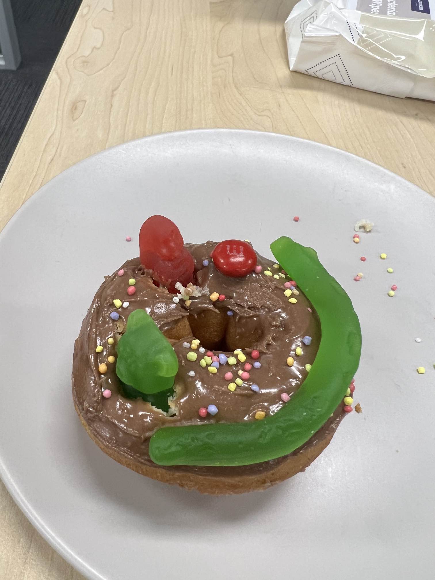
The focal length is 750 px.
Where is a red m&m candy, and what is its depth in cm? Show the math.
Position in the image: (234, 258)
Opposite edges: (212, 252), (256, 263)
Span in the image = sqrt((256 - 212)^2 + (263 - 252)^2) = 45 px
Physical span: about 1.4 cm
Distance from the camera = focal length * physical span / span in the image = 750 * 1.4 / 45 = 23.3 cm
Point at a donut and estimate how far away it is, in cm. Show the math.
Position in the image: (215, 362)
Opposite edges: (74, 369), (359, 352)
Span in the image = sqrt((359 - 74)^2 + (369 - 352)^2) = 286 px
Physical span: about 8.4 cm
Distance from the camera = focal length * physical span / span in the image = 750 * 8.4 / 286 = 22.0 cm
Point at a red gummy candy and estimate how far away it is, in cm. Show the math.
Position in the image: (164, 253)
Opposite edges: (148, 217), (177, 291)
Span in the image = sqrt((177 - 148)^2 + (291 - 217)^2) = 79 px
Physical span: about 2.4 cm
Distance from the camera = focal length * physical span / span in the image = 750 * 2.4 / 79 = 22.8 cm
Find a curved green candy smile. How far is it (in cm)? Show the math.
Position in the image: (303, 400)
Opposite edges: (217, 464), (346, 294)
Span in the image = sqrt((346 - 217)^2 + (464 - 294)^2) = 213 px
Physical span: about 5.9 cm
Distance from the camera = focal length * physical span / span in the image = 750 * 5.9 / 213 = 20.8 cm
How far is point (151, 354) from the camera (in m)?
0.200
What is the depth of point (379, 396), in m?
0.257
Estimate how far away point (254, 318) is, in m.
0.233
